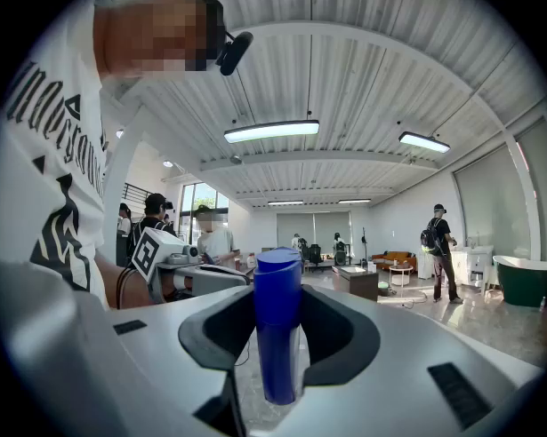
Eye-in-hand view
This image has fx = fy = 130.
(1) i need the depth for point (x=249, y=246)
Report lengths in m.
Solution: 5.99 m
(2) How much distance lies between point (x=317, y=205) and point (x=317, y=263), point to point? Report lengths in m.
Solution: 2.58 m
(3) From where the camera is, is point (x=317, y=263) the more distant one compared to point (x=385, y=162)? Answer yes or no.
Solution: yes
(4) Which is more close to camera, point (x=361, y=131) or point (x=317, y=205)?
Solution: point (x=361, y=131)
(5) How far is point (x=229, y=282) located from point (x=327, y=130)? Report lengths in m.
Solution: 2.38 m
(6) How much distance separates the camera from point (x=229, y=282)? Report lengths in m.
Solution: 0.18 m
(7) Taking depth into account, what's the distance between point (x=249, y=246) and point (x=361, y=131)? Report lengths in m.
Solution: 5.65 m
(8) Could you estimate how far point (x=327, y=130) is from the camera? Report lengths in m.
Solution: 1.80 m
